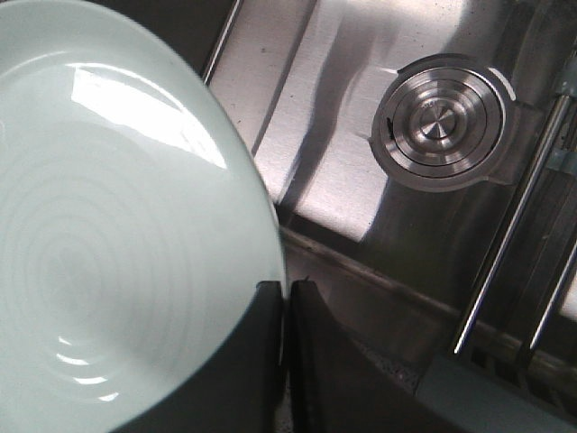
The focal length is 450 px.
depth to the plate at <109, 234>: 15.3 cm
